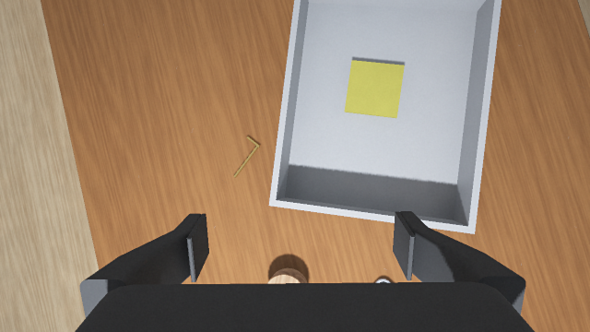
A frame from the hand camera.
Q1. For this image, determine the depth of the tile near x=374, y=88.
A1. 46.2 centimeters.

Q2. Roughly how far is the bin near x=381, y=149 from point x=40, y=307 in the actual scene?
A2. 130.7 centimeters.

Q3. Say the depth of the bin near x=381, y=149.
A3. 46.5 centimeters.

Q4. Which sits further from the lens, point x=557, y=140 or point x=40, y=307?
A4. Point x=40, y=307.

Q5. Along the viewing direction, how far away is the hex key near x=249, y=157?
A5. 48.9 centimeters.

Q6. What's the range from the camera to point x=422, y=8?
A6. 46.4 centimeters.

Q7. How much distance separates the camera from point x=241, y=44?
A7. 50.0 centimeters.

